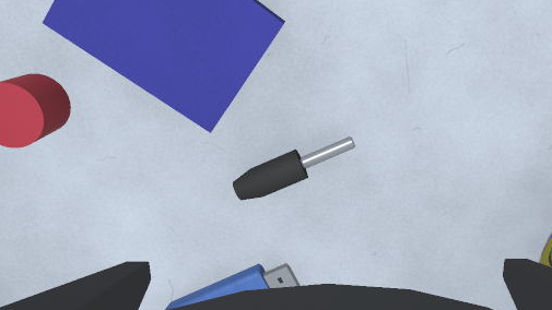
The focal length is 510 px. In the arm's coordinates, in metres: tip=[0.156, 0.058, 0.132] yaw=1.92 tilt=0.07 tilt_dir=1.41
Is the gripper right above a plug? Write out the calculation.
Plug: pixel (284, 170)
Where the gripper would land: (316, 179)
Error right in the image ≈ -0.009 m
Error up in the image ≈ 0.007 m
Image right, in the arm's axes = (cos(yaw), sin(yaw)) = (cos(1.92), sin(1.92)) = (-0.342, 0.940)
Image up, in the arm's axes = (-sin(yaw), cos(yaw)) = (-0.940, -0.342)
Move = error right · image right + error up · image up = -0.009 · (-0.342, 0.940) + 0.007 · (-0.940, -0.342) = (-0.004, -0.011) m
Goal = tip + move = (0.156, 0.058) + (-0.004, -0.011) = (0.152, 0.047) m
Length of the move = √((-0.004)² + (-0.011)²) = 0.012 m
Lined up (within 0.02 m)? 0.012 < 0.02, so yes
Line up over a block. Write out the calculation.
Block: pixel (163, 20)
Where the gripper would land: (316, 179)
Error right in the image ≈ -0.040 m
Error up in the image ≈ 0.052 m
Image right, in the arm's axes = (cos(yaw), sin(yaw)) = (cos(1.92), sin(1.92)) = (-0.342, 0.940)
Image up, in the arm's axes = (-sin(yaw), cos(yaw)) = (-0.940, -0.342)
Move = error right · image right + error up · image up = -0.040 · (-0.342, 0.940) + 0.052 · (-0.940, -0.342) = (-0.035, -0.055) m
Goal = tip + move = (0.156, 0.058) + (-0.035, -0.055) = (0.121, 0.003) m
Length of the move = √((-0.035)² + (-0.055)²) = 0.065 m
Lined up before moving (within 0.02 m)? 0.065 ≥ 0.02, so no
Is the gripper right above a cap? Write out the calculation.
Cap: pixel (23, 109)
Where the gripper would land: (316, 179)
Error right in the image ≈ -0.080 m
Error up in the image ≈ 0.029 m
Image right, in the arm's axes = (cos(yaw), sin(yaw)) = (cos(1.92), sin(1.92)) = (-0.342, 0.940)
Image up, in the arm's axes = (-sin(yaw), cos(yaw)) = (-0.940, -0.342)
Move = error right · image right + error up · image up = -0.080 · (-0.342, 0.940) + 0.029 · (-0.940, -0.342) = (0.000, -0.085) m
Goal = tip + move = (0.156, 0.058) + (0.000, -0.085) = (0.156, -0.027) m
Length of the move = √(0.000² + (-0.085)²) = 0.085 m
Lined up (within 0.02 m)? 0.085 ≥ 0.02, so no
